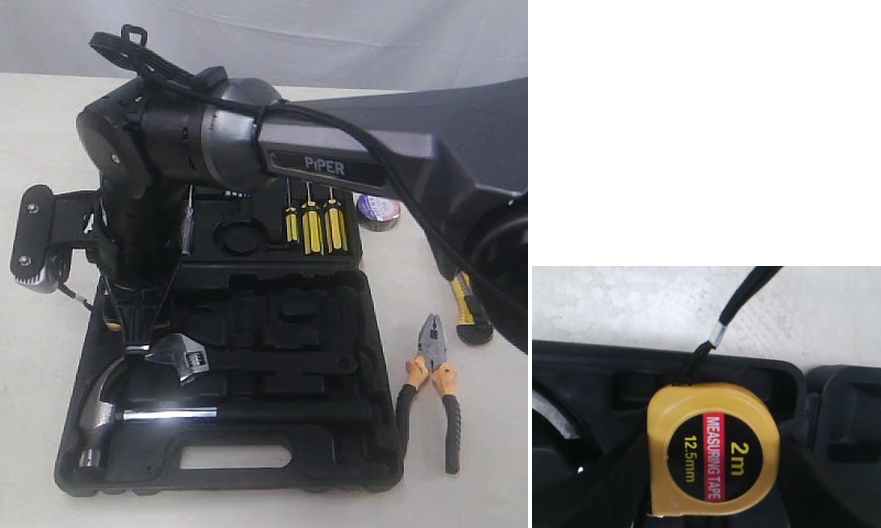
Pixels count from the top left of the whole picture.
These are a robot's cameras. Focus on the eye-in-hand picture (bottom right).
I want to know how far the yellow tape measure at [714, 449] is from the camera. 0.11 metres.
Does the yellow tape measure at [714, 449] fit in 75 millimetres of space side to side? Yes.
